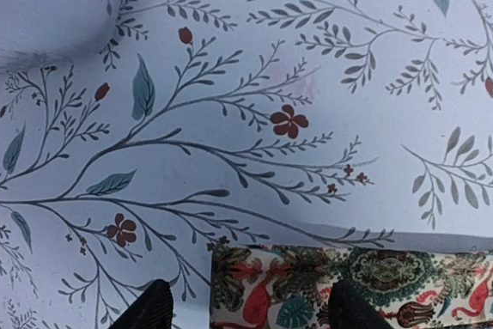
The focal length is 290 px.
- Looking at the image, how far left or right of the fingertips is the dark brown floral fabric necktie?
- Estimate: 0.007 m to the right.
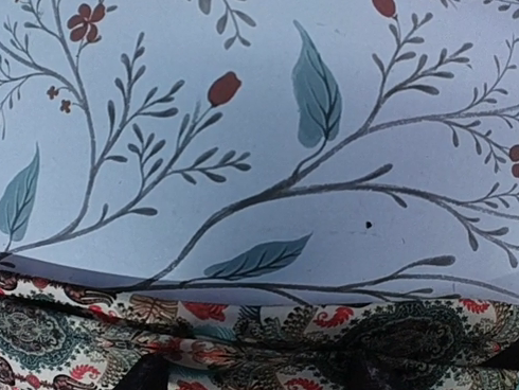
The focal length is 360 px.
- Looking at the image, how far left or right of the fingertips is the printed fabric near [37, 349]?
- Estimate: 0.071 m to the left.
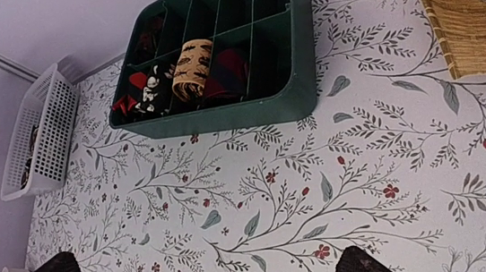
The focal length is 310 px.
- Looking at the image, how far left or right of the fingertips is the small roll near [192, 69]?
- Estimate: 0.015 m to the left.
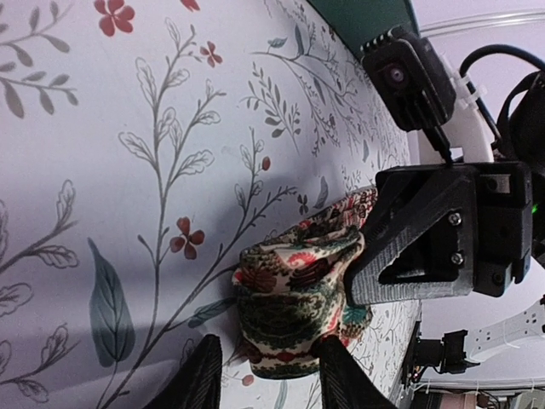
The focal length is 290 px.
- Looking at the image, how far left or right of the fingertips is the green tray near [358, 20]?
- Estimate: 0.083 m to the right.
